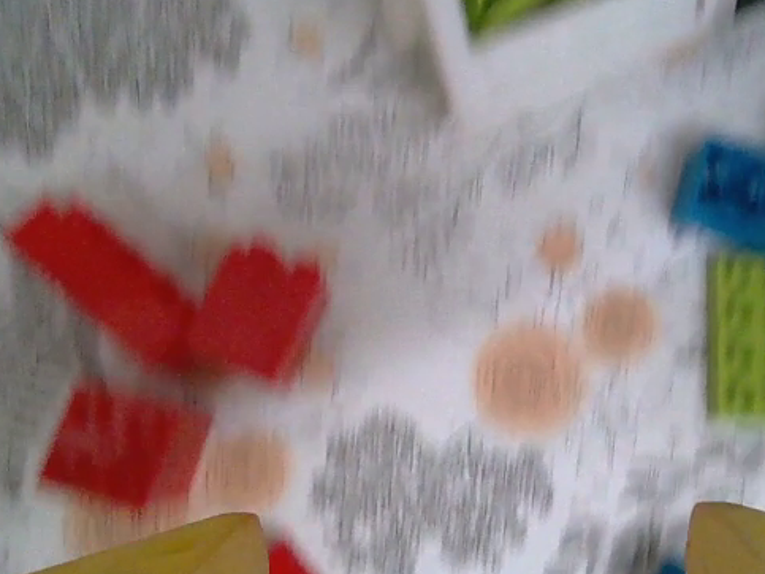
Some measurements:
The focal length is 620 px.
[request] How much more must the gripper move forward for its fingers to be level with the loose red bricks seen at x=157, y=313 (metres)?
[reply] That'd be 0.103 metres.
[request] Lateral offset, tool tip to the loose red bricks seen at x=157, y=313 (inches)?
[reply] Best guess: 3.9 inches to the left.
